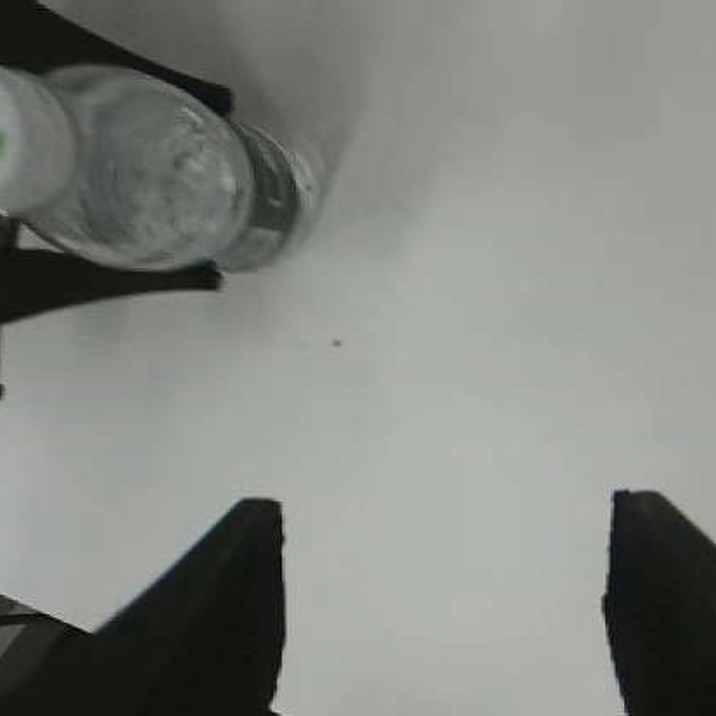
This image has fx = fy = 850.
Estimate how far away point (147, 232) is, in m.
0.26
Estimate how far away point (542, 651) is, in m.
0.37
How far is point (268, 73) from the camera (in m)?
0.35
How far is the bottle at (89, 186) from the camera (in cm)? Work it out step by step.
True size ~ 5.3 cm
Opposite edges: (64, 250), (135, 71)
Size in the image = sqrt((135 - 64)**2 + (250 - 71)**2) = 193 px
Depth = focal length * true size / size in the image = 850 * 5.3 / 193 = 23.3 cm
